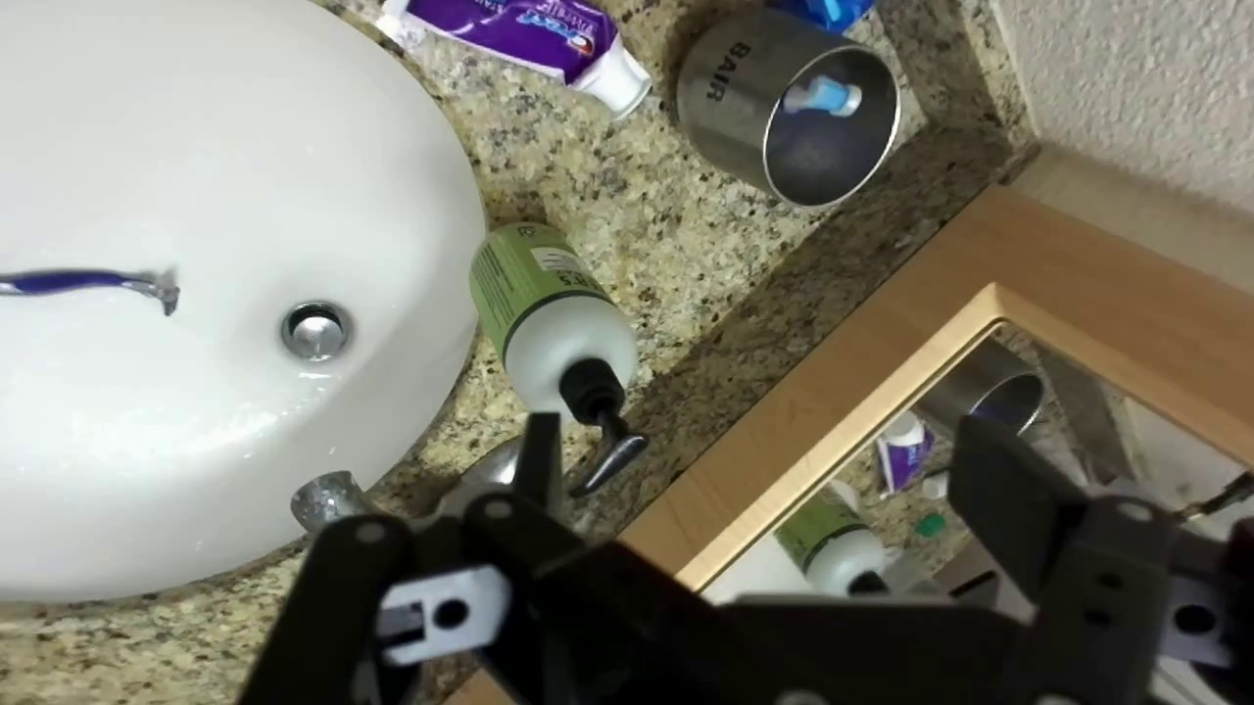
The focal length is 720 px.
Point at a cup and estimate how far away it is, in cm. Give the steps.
Location: (728, 121)
Endpoints: (684, 56), (890, 154)
Size in the image = √((890 − 684)² + (154 − 56)²) = 228 px
Actual size ≈ 11.9 cm
Depth = focal length × actual size ÷ size in the image = 720 × 11.9 ÷ 228 = 37.6 cm
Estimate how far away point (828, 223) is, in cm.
50.5
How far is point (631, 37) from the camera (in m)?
0.386
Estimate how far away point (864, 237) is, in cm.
48.0
